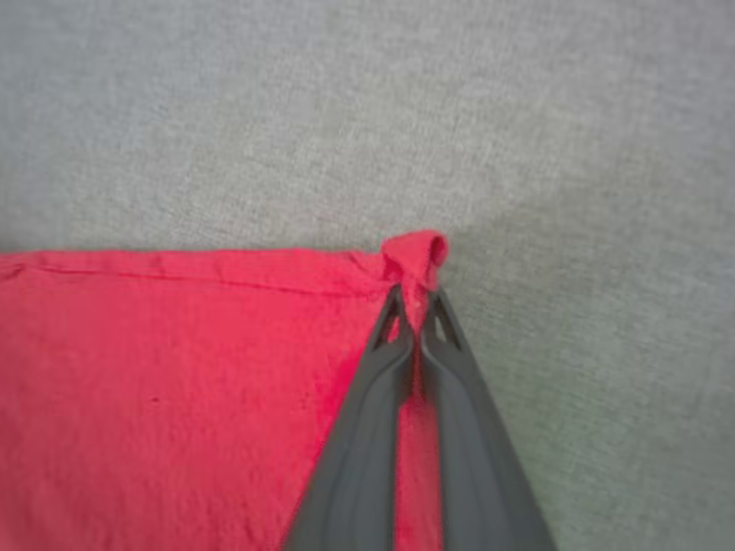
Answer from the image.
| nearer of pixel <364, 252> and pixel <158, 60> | Pixel <364, 252>. |
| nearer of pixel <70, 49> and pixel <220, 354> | Pixel <220, 354>. |
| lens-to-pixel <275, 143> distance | 15.6 centimetres. |
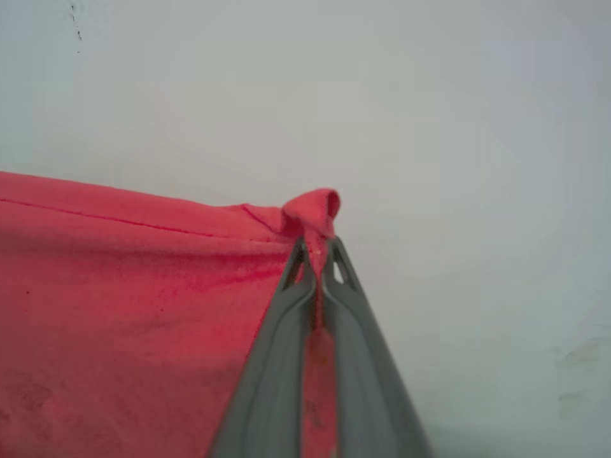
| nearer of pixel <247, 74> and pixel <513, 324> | Pixel <247, 74>. |
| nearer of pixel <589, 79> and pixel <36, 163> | Pixel <589, 79>. |
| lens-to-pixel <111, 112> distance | 38.4 centimetres. |
